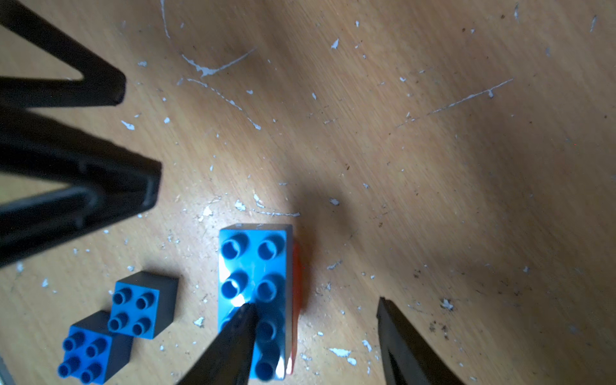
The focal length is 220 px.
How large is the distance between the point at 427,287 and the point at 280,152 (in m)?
0.136

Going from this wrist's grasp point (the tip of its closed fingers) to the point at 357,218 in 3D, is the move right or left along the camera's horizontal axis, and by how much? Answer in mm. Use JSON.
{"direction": "right", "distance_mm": 33}

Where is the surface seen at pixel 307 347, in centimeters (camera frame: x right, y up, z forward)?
(-0.2, -10.5, 15.5)

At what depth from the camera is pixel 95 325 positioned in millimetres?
153

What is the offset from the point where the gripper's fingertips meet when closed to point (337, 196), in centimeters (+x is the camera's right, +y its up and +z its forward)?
(1.9, 4.7, 5.9)

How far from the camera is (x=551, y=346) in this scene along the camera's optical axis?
14.4 cm

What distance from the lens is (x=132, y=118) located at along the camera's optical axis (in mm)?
166

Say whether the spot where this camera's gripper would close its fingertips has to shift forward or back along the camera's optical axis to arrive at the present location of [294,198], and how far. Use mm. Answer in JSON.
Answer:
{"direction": "forward", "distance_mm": 61}

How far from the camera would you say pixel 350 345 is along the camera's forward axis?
15.2 cm

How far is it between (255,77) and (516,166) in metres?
0.192

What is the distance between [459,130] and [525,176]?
0.174ft

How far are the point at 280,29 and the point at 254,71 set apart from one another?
0.112 feet

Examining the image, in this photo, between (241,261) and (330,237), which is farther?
(330,237)

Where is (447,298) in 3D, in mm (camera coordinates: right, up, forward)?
(94, -69, 149)

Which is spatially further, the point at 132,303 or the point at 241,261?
the point at 132,303

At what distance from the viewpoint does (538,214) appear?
14.6cm

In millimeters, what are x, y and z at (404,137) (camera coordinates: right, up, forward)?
(66, 35, 152)

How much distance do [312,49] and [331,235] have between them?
0.126 meters

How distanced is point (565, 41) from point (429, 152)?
0.377 feet

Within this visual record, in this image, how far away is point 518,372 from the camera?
145mm

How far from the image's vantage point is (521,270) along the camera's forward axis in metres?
0.146

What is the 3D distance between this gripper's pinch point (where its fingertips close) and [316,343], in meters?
0.078

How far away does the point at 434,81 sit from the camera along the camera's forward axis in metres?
0.151

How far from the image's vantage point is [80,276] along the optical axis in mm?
168

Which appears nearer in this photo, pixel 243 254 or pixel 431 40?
pixel 243 254
